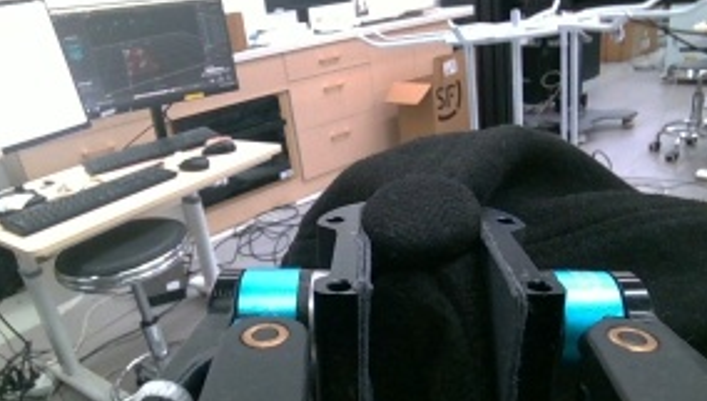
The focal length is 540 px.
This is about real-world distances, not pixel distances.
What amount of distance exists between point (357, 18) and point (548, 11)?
2.371m

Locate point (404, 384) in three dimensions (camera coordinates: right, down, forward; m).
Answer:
(0.009, 0.032, 0.094)

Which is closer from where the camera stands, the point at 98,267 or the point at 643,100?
the point at 98,267

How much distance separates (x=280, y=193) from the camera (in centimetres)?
301.0

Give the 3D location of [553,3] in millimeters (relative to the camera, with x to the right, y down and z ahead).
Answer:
(448, -439, 1218)

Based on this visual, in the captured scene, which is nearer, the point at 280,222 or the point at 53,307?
the point at 53,307

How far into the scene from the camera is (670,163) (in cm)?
284.5

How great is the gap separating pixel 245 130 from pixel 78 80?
118.6 centimetres

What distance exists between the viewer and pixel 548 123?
11.533ft

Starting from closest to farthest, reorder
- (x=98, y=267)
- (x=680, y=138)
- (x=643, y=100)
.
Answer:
1. (x=98, y=267)
2. (x=680, y=138)
3. (x=643, y=100)

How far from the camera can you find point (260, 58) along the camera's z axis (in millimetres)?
2789

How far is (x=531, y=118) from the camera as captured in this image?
3636 millimetres

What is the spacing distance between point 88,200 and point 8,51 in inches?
17.18

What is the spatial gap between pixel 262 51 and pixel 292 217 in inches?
34.14

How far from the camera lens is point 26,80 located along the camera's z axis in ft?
4.802

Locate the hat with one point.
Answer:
(608, 252)

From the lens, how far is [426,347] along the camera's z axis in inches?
3.63

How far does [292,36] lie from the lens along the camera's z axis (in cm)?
307.3
